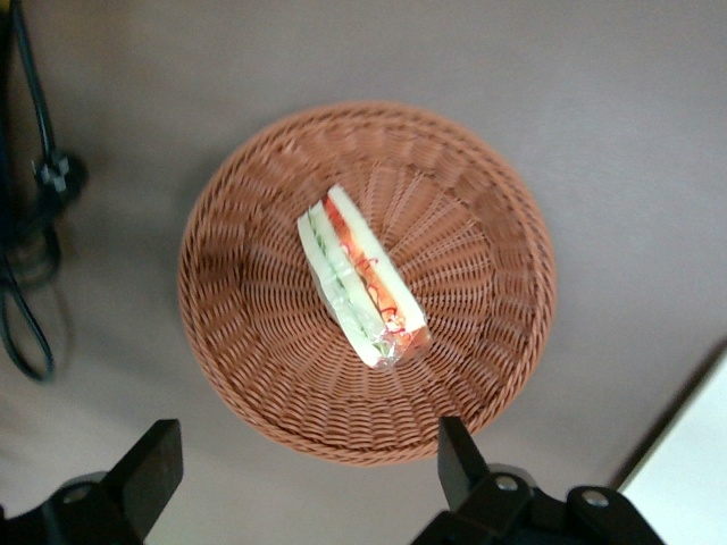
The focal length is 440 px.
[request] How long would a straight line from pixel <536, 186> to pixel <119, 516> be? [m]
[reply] 0.357
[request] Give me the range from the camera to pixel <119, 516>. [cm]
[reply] 9.2
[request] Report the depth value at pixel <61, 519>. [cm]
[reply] 9.1
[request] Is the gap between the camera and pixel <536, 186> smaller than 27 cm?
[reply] no
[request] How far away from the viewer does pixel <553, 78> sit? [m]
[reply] 0.343
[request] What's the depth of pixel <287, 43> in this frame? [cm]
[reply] 35.0
